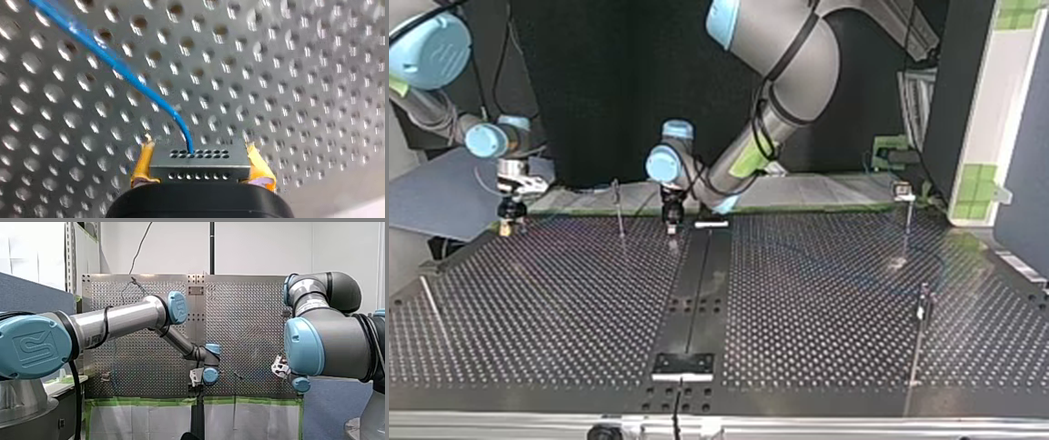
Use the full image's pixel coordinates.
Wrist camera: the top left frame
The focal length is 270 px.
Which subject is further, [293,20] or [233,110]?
[233,110]

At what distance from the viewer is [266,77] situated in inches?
6.92

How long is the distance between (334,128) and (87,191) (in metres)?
0.19

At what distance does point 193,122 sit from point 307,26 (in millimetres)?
91

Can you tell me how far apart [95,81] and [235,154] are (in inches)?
3.62

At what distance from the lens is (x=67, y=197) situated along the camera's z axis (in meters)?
0.20

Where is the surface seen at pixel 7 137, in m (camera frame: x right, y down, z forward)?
(-0.113, 0.013, 0.166)

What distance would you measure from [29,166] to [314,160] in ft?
0.69

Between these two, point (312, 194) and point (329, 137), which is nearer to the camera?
point (329, 137)

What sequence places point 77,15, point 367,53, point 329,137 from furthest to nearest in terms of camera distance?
point 329,137
point 367,53
point 77,15

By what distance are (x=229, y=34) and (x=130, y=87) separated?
6.5cm

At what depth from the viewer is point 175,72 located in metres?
0.16

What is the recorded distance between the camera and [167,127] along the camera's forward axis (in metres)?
0.18

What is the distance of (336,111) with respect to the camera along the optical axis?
0.20m

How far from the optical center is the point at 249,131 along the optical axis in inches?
7.75

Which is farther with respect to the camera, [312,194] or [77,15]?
[312,194]

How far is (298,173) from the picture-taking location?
0.751ft

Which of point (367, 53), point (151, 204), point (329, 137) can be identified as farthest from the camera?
point (329, 137)

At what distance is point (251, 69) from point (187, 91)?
42 mm

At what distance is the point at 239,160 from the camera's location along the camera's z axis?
4.45 inches

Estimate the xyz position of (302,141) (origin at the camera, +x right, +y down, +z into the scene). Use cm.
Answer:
(8.4, 1.9, 21.0)

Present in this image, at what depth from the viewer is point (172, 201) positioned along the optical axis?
7.9 cm

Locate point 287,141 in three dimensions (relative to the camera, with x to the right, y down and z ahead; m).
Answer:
(0.071, 0.019, 0.208)
